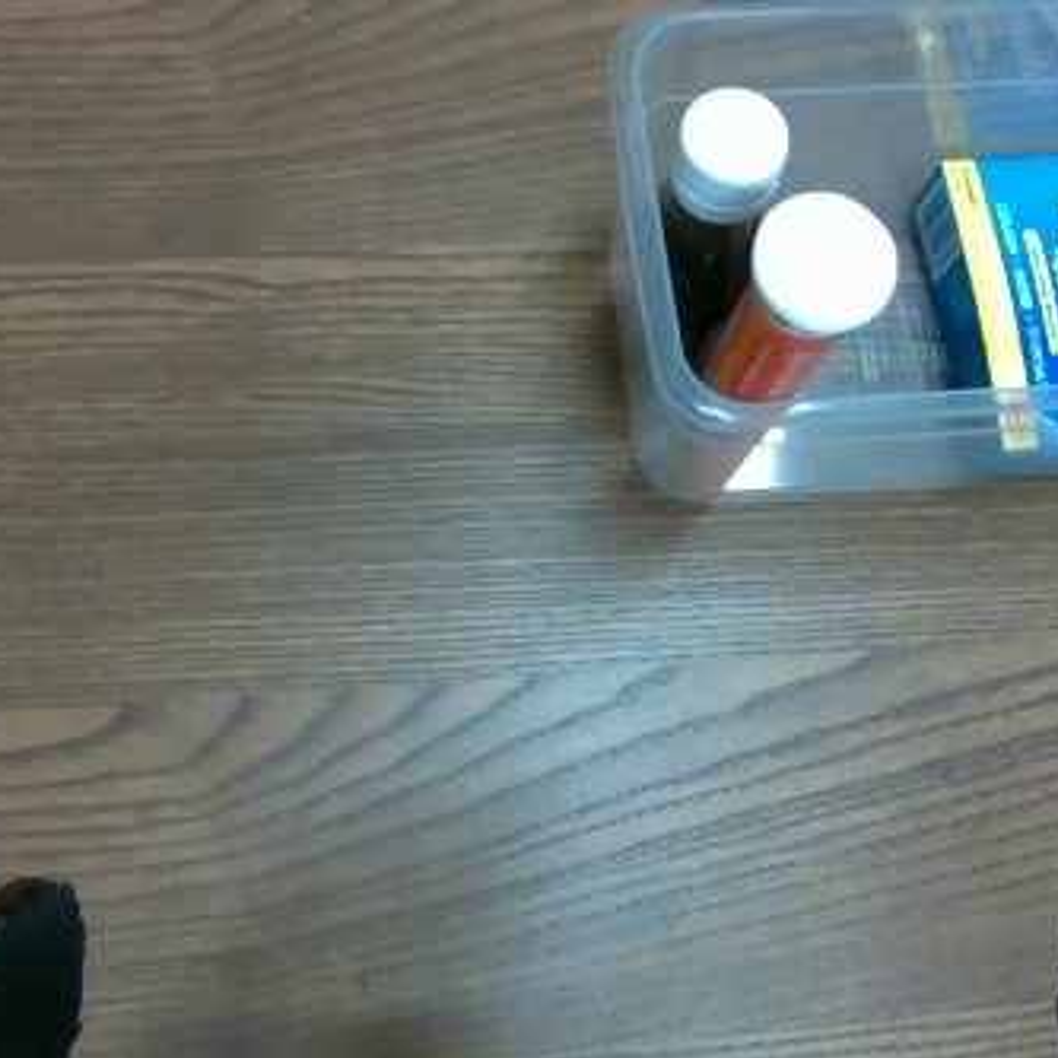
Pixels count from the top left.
In reality, the white ribbed cap near (732, 131) is 1.1 inches wide.
For the white ribbed cap near (732, 131) versus the container near (929, 81), the deeper object is the container.
